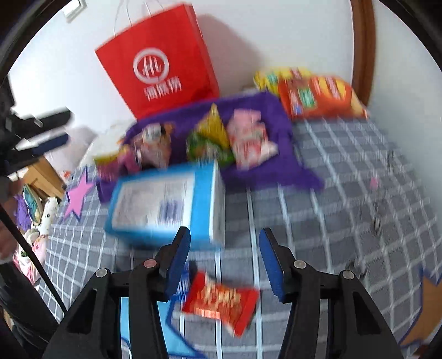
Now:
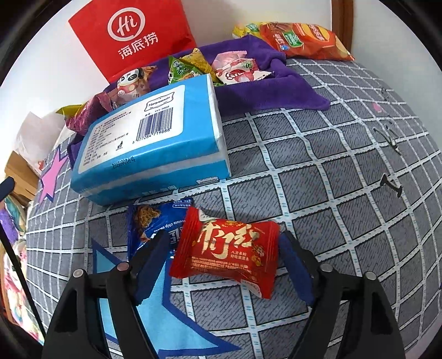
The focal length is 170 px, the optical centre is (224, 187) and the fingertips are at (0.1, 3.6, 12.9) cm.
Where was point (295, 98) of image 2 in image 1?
[291, 180]
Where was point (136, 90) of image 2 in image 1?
[159, 149]
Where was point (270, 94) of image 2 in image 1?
[268, 177]
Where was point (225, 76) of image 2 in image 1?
[236, 147]
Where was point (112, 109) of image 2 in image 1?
[138, 168]
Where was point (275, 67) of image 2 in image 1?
[281, 143]
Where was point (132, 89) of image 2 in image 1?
[155, 149]
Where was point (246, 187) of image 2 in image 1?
[232, 262]
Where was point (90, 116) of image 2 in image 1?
[119, 172]
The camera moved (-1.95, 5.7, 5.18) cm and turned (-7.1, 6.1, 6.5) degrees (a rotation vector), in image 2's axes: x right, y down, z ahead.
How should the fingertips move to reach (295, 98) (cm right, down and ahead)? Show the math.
In image 1: (291, 180)
Lens distortion: too large to triangulate
Estimated depth ≈ 16.1 cm
Right of the camera ≈ 8.0 cm
Down from the camera ≈ -10.0 cm
From the fingertips = (right, down, depth) − fingertips = (8.0, -10.0, 16.1) − (0.1, 3.6, 12.9) = (7.9, -13.6, 3.2) cm
Between the fingers? no
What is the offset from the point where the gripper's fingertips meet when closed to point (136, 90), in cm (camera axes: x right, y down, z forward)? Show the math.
In image 1: (159, 149)
Lens distortion: too large to triangulate
Estimated depth ≈ 18.7 cm
Right of the camera ≈ -12.4 cm
Down from the camera ≈ -13.6 cm
From the fingertips = (right, down, depth) − fingertips = (-12.4, -13.6, 18.7) − (0.1, 3.6, 12.9) = (-12.5, -17.2, 5.8) cm
Between the fingers? no
